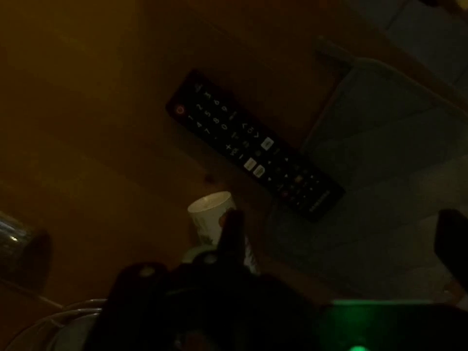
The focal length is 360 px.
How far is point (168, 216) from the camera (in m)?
0.340
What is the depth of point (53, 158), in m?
0.314
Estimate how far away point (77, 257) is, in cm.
34.3
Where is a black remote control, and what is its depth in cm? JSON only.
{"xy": [255, 145], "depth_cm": 30.2}
